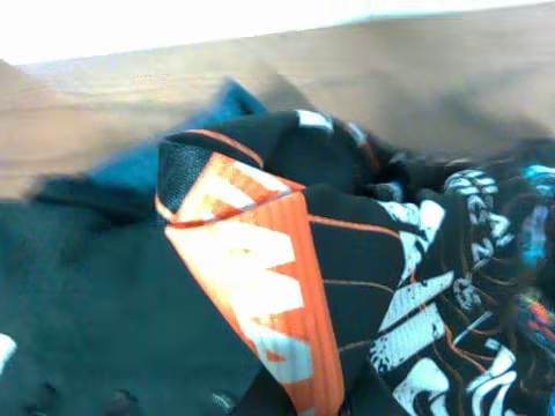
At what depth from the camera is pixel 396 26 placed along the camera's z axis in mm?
319

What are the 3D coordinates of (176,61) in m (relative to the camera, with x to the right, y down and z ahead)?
(-0.102, -0.150, 0.398)

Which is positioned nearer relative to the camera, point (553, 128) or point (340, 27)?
point (553, 128)

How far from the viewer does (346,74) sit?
1.060 ft

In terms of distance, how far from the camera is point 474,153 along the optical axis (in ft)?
0.868

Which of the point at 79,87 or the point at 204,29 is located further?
the point at 79,87

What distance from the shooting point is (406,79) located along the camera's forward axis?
0.301 metres

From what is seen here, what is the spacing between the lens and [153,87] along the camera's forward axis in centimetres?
39.8

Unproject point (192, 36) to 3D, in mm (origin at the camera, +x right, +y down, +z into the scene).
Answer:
(-85, -175, 393)

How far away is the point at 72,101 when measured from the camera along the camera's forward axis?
43.4 centimetres

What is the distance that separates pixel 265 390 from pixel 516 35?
0.334m

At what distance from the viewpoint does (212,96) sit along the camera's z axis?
36.8 cm

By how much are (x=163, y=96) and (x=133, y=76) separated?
52 mm

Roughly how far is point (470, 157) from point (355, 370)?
247 millimetres

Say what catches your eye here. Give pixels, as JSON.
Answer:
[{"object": "shirt", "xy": [465, 289]}]

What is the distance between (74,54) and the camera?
45.4 cm

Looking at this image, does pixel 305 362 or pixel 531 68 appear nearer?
pixel 305 362
